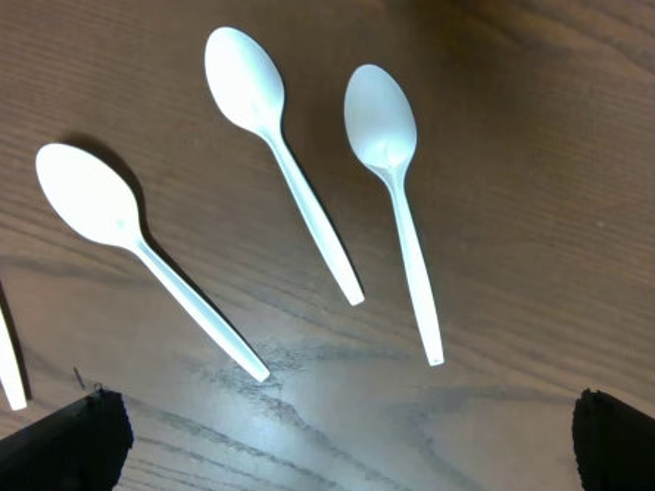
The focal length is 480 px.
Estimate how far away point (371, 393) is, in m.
0.267
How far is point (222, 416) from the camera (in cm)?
26.8
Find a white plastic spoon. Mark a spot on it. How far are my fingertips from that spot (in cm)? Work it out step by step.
Where the fingertips would meet: pixel (340, 418), depth ≈ 9.5 cm
White plastic spoon: pixel (87, 191), depth ≈ 25.7 cm
Ahead = object depth − fingertip depth = 25.7 − 9.5 = 16.2 cm
Right of the fingertips ≈ -13.8 cm
Down from the fingertips ≈ -6.5 cm
Distance = √(ahead² + right² + down²) = √(16.2² + (-13.8)² + (-6.5)²) = 22.3 cm
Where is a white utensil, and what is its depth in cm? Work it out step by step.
Pixel: (245, 80)
Edges: (217, 28), (355, 303)
Span in pixels = √((355 − 217)² + (303 − 28)²) = 308 px
Actual span ≈ 16.8 cm
Distance from the camera = focal length × actual span / span in pixels = 480 × 16.8 / 308 = 26.2 cm
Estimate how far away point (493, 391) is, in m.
0.268
